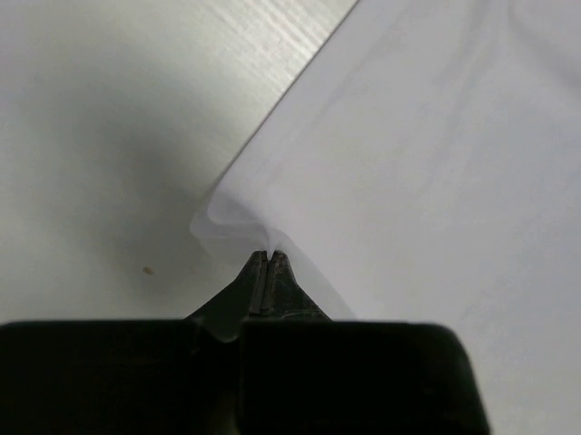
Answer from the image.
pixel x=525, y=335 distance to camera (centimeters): 27.0
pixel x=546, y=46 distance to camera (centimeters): 19.3
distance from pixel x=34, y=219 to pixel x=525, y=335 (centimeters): 33.7
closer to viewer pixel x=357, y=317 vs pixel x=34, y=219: pixel x=34, y=219
